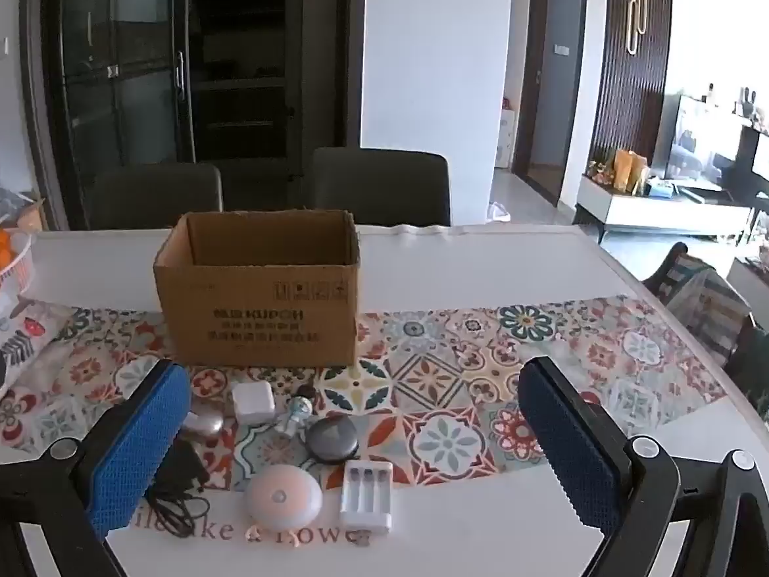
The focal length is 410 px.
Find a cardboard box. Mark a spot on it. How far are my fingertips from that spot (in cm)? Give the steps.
Where the fingertips would meet: pixel (356, 358), depth ≈ 12.9 cm
Cardboard box: pixel (249, 287), depth ≈ 42.5 cm
Ahead = object depth - fingertip depth = 42.5 - 12.9 = 29.6 cm
Right of the fingertips ≈ -11.2 cm
Down from the fingertips ≈ 0.8 cm
Total distance = √(ahead² + right² + down²) = √(29.6² + (-11.2)² + 0.8²) = 31.7 cm
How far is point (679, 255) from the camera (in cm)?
67.2
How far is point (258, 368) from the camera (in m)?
0.489
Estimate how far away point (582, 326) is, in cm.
56.6
